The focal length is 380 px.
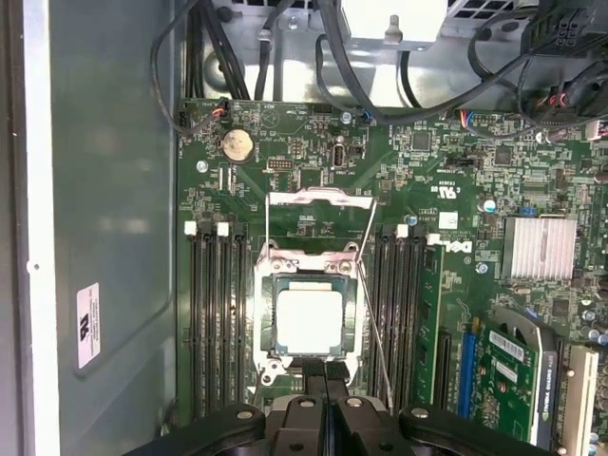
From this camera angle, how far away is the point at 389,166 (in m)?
0.258

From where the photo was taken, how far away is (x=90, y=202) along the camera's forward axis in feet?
0.487

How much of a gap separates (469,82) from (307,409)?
0.255 m

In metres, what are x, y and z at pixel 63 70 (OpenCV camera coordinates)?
(-0.081, -0.055, 0.126)

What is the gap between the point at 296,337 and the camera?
0.845 ft

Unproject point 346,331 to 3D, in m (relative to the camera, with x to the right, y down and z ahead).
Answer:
(0.030, 0.069, 0.265)

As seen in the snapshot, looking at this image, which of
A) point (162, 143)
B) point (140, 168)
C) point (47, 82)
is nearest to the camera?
point (47, 82)

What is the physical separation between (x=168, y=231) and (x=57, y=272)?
0.118 metres

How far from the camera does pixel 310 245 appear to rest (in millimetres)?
260

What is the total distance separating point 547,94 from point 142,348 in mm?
314

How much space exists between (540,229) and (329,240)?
145 mm

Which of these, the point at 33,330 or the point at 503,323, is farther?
the point at 503,323

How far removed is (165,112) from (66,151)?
9.2cm

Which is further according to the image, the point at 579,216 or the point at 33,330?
the point at 579,216

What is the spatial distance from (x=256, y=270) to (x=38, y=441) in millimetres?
159

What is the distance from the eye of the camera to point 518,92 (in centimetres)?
24.8

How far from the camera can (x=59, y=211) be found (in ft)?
0.422

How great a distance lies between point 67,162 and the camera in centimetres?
13.1

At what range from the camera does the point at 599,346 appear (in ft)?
0.890

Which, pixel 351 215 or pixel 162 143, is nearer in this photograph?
pixel 162 143

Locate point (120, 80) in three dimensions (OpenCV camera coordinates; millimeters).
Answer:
(-84, -70, 170)

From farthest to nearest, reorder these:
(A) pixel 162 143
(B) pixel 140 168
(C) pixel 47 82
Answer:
(A) pixel 162 143 → (B) pixel 140 168 → (C) pixel 47 82

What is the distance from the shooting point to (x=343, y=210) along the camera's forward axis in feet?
0.848
